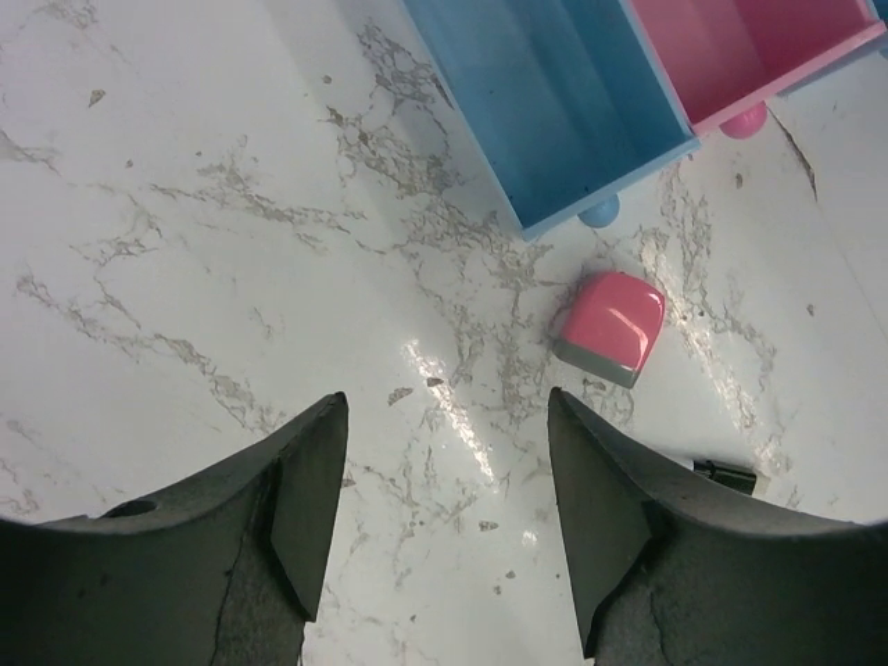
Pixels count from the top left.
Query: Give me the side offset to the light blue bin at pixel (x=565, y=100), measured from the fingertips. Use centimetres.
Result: Close to 6 cm right.
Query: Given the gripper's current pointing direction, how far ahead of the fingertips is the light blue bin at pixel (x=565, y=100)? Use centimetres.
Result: 18 cm ahead.
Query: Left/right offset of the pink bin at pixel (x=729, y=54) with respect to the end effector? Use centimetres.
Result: That's 14 cm right.
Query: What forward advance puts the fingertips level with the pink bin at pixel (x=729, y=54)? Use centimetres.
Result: Roughly 19 cm ahead of the tips.
